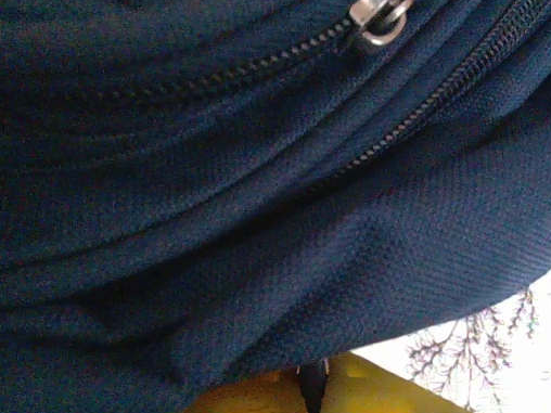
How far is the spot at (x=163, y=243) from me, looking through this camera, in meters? 0.070
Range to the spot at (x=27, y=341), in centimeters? 6.8
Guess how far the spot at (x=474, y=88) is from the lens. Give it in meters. 0.079
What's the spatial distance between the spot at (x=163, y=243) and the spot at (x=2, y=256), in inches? 0.9
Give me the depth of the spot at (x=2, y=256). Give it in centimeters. 6.7
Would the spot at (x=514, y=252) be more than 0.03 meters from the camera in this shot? Yes.
